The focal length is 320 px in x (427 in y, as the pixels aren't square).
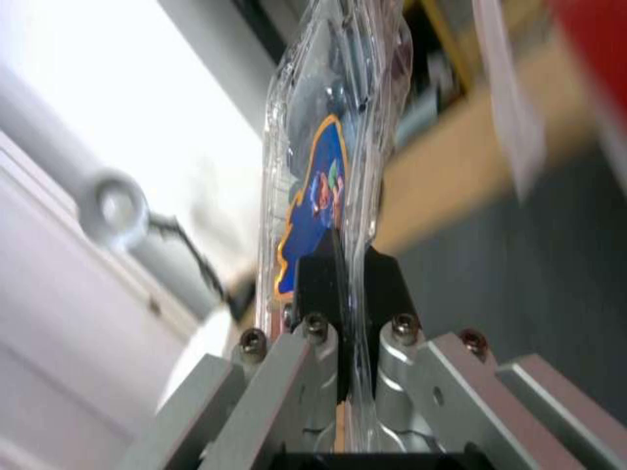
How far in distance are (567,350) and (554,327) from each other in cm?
1.5

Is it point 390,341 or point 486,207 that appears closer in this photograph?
point 390,341

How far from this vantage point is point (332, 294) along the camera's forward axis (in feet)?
0.331

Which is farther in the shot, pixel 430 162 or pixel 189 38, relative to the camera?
pixel 189 38

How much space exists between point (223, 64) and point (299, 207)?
0.687 meters

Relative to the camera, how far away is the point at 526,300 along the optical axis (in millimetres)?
247

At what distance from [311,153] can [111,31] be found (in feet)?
2.765

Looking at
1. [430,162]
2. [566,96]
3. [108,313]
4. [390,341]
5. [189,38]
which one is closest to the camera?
[390,341]

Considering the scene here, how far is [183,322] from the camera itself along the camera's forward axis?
2.338 ft

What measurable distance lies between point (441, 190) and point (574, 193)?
137 millimetres

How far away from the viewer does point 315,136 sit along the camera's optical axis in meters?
0.147

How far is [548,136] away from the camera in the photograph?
0.303 metres

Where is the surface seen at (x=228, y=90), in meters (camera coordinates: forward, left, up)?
(0.769, 0.209, 0.267)

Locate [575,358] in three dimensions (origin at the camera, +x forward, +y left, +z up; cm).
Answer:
(20.7, -17.2, -6.0)

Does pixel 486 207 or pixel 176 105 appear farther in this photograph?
pixel 176 105

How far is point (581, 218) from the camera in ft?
0.804

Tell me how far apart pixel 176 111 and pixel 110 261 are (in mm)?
456

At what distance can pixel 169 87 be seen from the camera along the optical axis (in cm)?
80.4

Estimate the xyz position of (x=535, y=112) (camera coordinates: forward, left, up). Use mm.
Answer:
(328, -231, 97)

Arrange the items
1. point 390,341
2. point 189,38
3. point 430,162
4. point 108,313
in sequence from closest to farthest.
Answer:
point 390,341
point 430,162
point 189,38
point 108,313

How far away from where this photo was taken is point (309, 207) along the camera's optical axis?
14.3cm

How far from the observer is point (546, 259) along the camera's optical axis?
25.0 centimetres

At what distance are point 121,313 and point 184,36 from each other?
2.283ft
